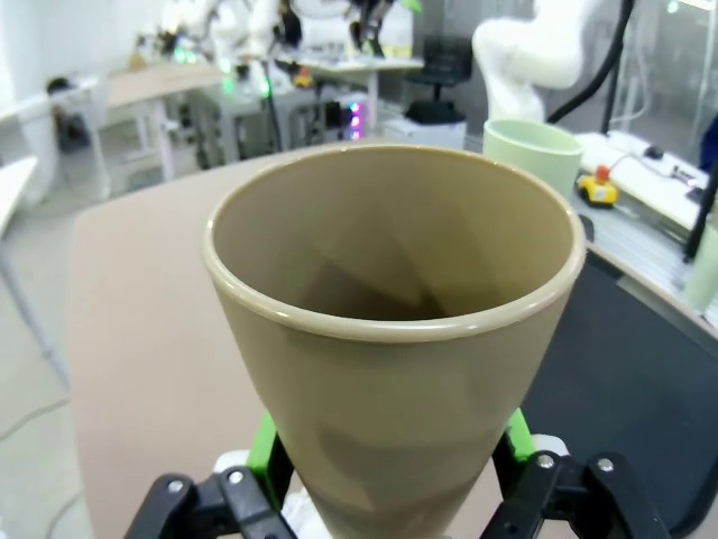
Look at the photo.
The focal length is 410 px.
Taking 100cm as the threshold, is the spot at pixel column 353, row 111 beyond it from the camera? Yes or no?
Yes

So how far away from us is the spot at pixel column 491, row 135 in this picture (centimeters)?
Roughly 29.7cm

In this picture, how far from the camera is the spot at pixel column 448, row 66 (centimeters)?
Roughly 285.1cm

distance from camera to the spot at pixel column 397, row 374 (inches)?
Roughly 2.4in

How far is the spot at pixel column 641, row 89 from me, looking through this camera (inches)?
Roughly 79.0in

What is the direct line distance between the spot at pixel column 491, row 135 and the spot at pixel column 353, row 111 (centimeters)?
Roughly 263.8cm

